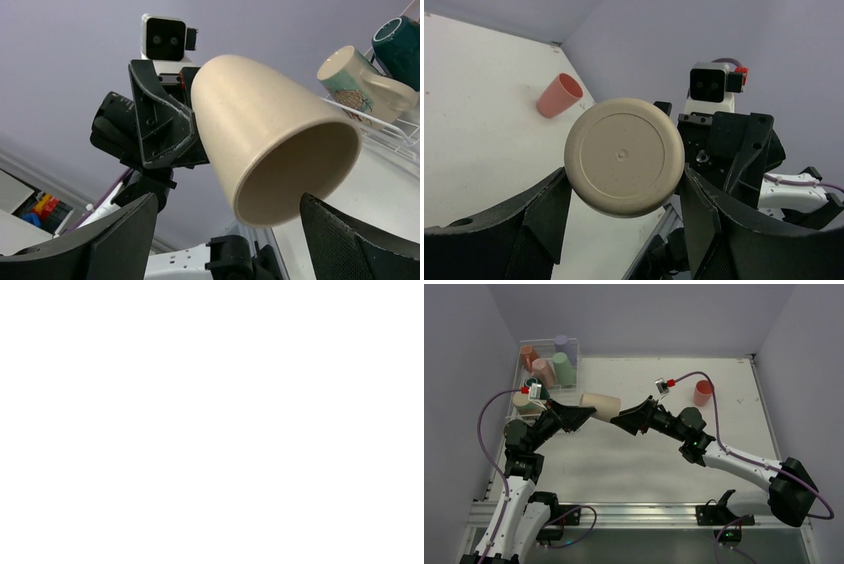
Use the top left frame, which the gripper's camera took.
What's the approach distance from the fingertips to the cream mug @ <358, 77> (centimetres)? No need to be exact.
30
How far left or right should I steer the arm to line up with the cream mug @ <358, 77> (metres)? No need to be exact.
0.20 to the right
